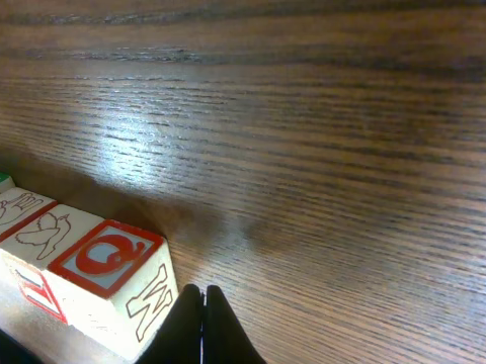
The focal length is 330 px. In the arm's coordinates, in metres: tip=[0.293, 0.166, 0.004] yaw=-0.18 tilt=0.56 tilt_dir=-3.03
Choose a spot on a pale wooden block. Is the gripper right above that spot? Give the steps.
Pale wooden block: at (116, 293)
Where the gripper would land: (224, 268)
Error right in the picture: about -0.022 m
Error up in the picture: about 0.002 m
Picture right, in the arm's axes = (cos(yaw), sin(yaw)) = (cos(-0.18), sin(-0.18)) = (0.984, -0.179)
Picture up, in the arm's axes = (-sin(yaw), cos(yaw)) = (0.179, 0.984)
Move = error right * picture right + error up * picture up = -0.022 * (0.984, -0.179) + 0.002 * (0.179, 0.984) = (-0.021, 0.006) m
Goal = tip + move = (0.293, 0.166) + (-0.021, 0.006) = (0.272, 0.172) m
Length of the move = sqrt((-0.021)^2 + 0.006^2) = 0.022 m
Lined up (within 0.02 m)? 0.022 >= 0.02, so no
